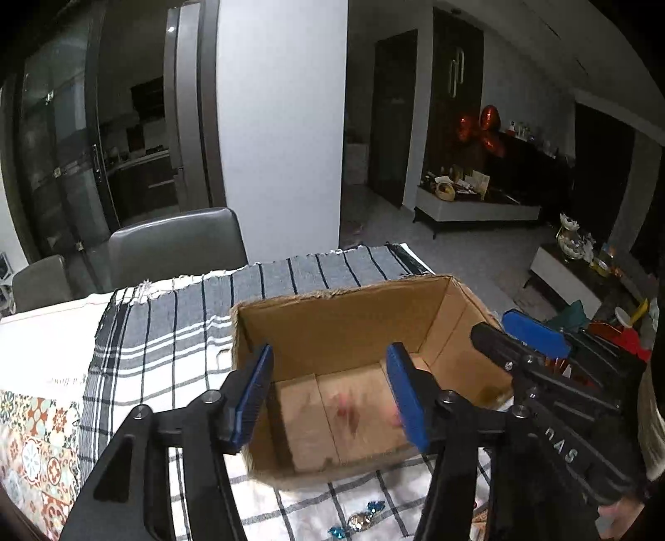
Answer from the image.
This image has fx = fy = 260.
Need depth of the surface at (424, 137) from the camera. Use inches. 78.7 inches.
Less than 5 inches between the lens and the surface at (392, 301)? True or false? false
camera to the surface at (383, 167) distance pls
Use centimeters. About 286.9 centimeters from the camera.
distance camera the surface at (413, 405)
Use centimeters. The camera is 8.1 centimeters from the surface at (413, 405).
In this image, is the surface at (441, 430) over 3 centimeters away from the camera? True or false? true
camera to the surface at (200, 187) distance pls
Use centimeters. 115.2 centimeters from the camera.
